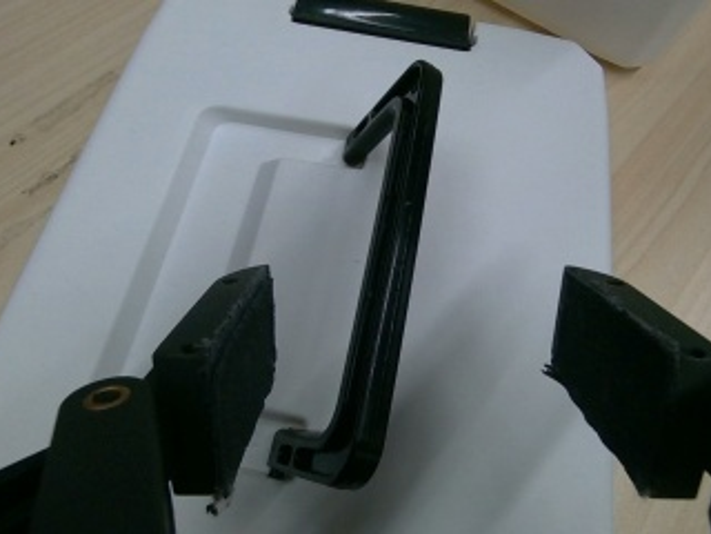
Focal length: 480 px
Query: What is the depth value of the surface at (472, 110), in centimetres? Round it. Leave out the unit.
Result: 17
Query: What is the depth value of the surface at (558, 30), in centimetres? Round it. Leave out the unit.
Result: 21
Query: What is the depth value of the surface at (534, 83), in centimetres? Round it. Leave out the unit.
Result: 17
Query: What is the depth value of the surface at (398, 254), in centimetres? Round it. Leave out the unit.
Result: 10
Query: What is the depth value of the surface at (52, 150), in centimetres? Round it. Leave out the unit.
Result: 19
